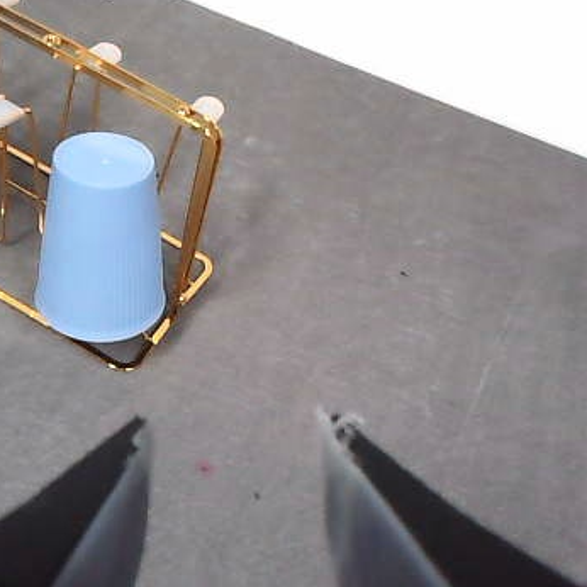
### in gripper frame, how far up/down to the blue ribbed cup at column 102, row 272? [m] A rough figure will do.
down by 0.08

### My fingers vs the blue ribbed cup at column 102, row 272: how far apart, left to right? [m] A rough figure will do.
left by 0.08

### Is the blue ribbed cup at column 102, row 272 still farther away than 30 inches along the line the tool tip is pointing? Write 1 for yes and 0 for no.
0

